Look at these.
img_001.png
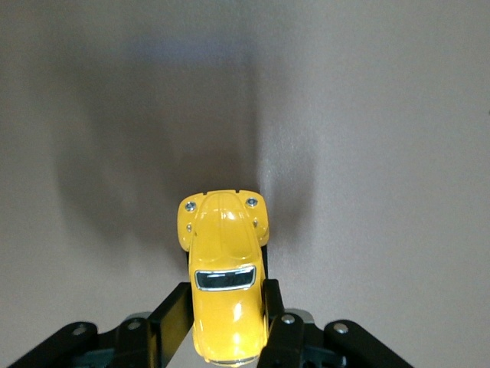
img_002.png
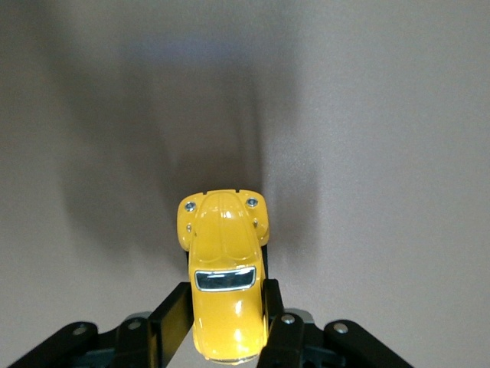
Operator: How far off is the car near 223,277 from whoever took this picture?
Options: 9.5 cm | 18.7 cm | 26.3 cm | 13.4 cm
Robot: 13.4 cm
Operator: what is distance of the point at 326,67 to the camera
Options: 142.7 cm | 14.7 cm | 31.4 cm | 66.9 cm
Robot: 14.7 cm
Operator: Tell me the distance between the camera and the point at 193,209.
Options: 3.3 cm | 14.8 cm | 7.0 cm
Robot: 14.8 cm
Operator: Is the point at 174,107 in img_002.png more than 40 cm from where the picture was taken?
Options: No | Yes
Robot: No
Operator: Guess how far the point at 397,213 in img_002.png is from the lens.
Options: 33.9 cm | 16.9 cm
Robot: 16.9 cm
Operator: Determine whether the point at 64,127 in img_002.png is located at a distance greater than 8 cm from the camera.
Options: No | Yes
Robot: Yes
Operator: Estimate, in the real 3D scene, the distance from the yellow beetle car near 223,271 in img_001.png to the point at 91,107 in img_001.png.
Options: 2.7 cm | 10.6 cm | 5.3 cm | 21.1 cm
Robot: 10.6 cm
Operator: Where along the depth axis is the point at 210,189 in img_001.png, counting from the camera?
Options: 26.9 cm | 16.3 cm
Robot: 16.3 cm
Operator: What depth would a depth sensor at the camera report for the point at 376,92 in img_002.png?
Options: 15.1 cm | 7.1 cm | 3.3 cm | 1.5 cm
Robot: 15.1 cm
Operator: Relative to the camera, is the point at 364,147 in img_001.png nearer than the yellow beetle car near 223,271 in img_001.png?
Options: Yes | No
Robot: No
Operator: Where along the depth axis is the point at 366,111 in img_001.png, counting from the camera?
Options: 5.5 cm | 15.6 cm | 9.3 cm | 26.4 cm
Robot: 15.6 cm
